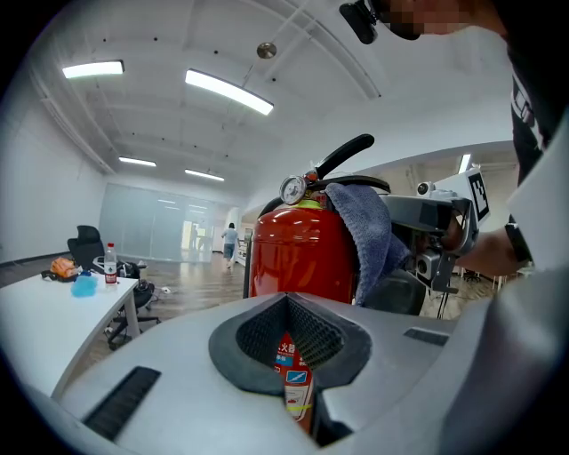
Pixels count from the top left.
### Please tell me whether the surface at (294, 149) or the surface at (298, 242) is farther from the camera. Answer in a sentence.
The surface at (294, 149) is the farther one.

### Please tell me whether the surface at (309, 125) or the surface at (212, 233) is farther from the camera. Answer in a sentence.
The surface at (212, 233) is the farther one.

### Please tell me whether the surface at (288, 195) or the surface at (227, 108) is farther from the camera. Answer in a sentence.
The surface at (227, 108) is the farther one.

### How far away does the surface at (298, 123) sit from the point where this was shot? Tell me briefly.
About 2.62 meters from the camera.

